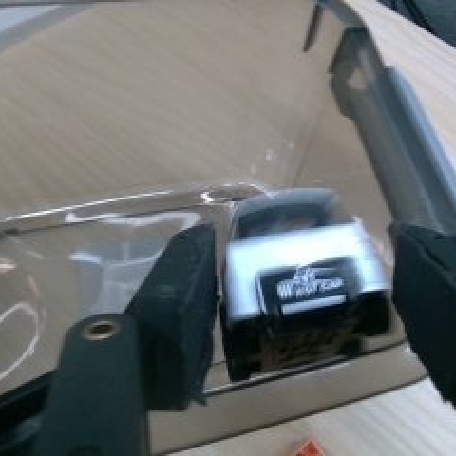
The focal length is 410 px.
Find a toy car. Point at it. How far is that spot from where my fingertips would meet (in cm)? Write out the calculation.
Where the fingertips would meet: pixel (303, 251), depth ≈ 11.2 cm
Toy car: pixel (306, 285), depth ≈ 9.1 cm
Forward = object depth - fingertip depth = 9.1 - 11.2 = -2.1 cm
Right of the fingertips ≈ -0.1 cm
Down from the fingertips ≈ 0.6 cm
Straight-line distance = √(forward² + right² + down²) = √((-2.1)² + (-0.1)² + 0.6²) = 2.2 cm
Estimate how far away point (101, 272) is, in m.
0.238
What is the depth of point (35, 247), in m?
0.241
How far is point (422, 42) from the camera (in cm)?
36.6
